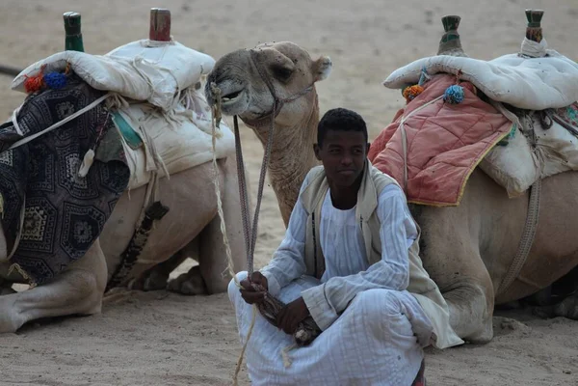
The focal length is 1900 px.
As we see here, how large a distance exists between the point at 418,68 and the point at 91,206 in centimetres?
198

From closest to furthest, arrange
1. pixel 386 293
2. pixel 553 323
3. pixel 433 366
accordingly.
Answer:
pixel 386 293 < pixel 433 366 < pixel 553 323

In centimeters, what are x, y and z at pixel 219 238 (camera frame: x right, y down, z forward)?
(-45, 29, 1221)

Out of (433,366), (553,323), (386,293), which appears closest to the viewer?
(386,293)

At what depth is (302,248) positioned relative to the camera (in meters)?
8.17

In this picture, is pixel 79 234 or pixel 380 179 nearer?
pixel 380 179

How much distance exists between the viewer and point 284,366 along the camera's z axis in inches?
296

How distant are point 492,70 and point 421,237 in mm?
1162

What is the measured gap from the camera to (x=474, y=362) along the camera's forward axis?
30.1ft

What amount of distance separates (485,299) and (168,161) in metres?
2.64

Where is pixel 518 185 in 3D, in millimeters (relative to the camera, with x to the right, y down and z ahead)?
(1192, -37, 9832)

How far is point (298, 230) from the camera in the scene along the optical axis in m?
8.15

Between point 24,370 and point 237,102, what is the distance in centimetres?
162

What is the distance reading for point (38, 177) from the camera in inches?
407

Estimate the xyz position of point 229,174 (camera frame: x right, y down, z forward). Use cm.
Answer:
(-38, -12, 1221)

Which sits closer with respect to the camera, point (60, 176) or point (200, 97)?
point (60, 176)

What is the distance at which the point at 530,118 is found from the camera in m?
10.4

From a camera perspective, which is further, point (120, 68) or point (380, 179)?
point (120, 68)

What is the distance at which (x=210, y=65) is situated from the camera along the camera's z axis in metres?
12.0

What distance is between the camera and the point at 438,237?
9.48 m

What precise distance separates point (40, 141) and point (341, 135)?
3.24 metres

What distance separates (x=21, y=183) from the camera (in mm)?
10109

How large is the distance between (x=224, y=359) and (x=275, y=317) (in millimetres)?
1701
